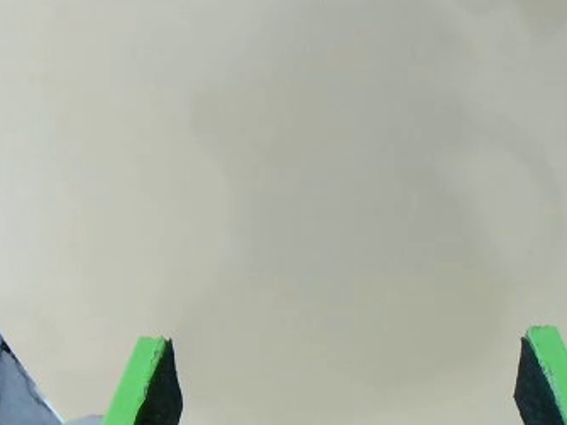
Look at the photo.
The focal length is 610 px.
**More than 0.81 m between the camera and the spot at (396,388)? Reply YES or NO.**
NO

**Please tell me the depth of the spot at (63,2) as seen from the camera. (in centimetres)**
41.1 cm

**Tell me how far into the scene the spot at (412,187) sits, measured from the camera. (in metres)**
0.343 m

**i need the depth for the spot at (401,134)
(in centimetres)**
34.2 cm

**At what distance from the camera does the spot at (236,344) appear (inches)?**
15.2 in

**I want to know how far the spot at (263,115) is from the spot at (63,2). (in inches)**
7.1 in

